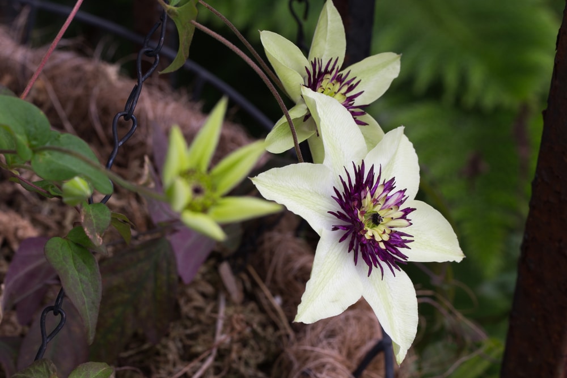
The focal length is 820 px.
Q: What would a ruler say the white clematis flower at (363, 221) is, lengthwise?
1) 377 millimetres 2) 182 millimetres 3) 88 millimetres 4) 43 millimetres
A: 3
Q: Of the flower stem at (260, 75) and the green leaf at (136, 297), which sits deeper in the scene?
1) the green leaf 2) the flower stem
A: 1
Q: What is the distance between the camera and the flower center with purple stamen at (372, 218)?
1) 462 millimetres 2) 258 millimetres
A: 2
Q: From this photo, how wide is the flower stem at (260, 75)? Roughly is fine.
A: 2 millimetres.
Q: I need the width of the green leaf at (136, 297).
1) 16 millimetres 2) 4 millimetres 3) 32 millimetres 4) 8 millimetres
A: 3
